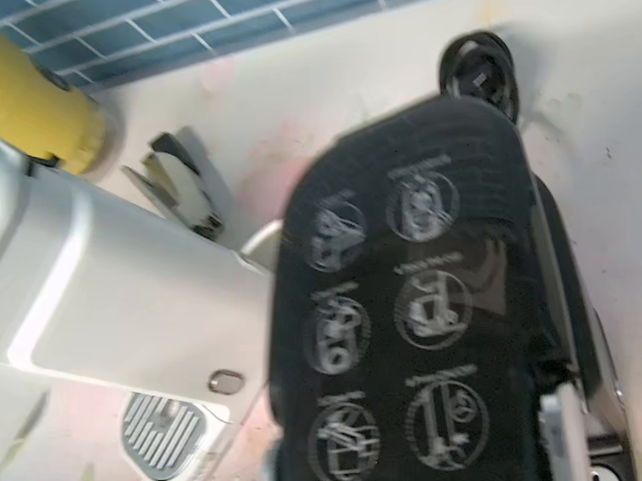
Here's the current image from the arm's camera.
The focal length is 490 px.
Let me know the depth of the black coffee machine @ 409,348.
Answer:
13.2 cm
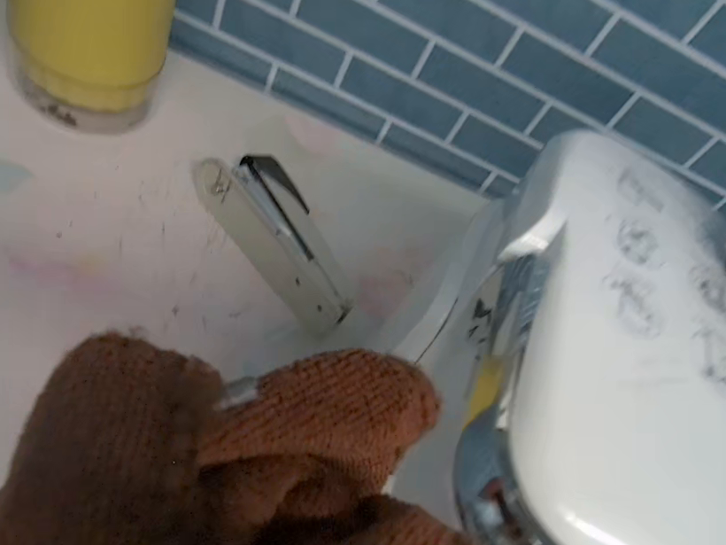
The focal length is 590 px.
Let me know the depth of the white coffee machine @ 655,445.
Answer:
15.2 cm
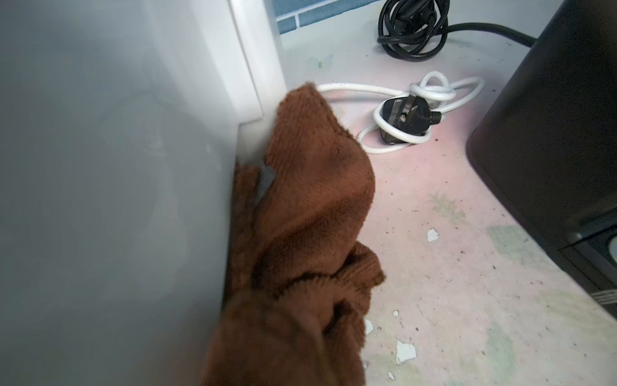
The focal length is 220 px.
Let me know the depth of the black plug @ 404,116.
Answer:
20.6 cm
